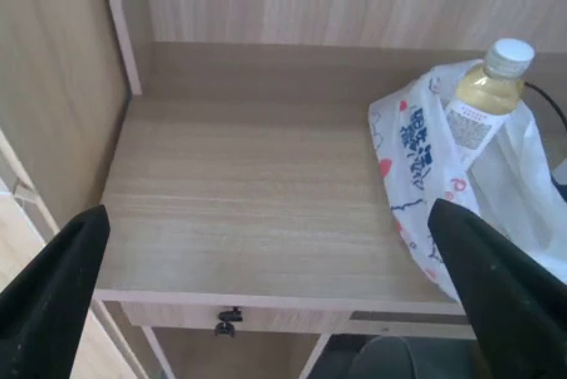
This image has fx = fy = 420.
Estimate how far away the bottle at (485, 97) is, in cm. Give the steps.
Actual size ~ 5.8 cm
Edge pixels: (461, 79), (507, 115)
Size in the image = sqrt((507 - 461)**2 + (115 - 79)**2) = 58 px
Distance = focal length * actual size / size in the image = 420 * 5.8 / 58 = 42.0 cm
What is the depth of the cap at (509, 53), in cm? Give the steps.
Actual size ~ 3.5 cm
Edge pixels: (509, 39), (509, 77)
Size in the image = 77 - 39 = 38 px
Distance = focal length * actual size / size in the image = 420 * 3.5 / 38 = 38.7 cm
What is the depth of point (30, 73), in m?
0.376
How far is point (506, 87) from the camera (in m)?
0.407
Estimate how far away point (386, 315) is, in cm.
50.9
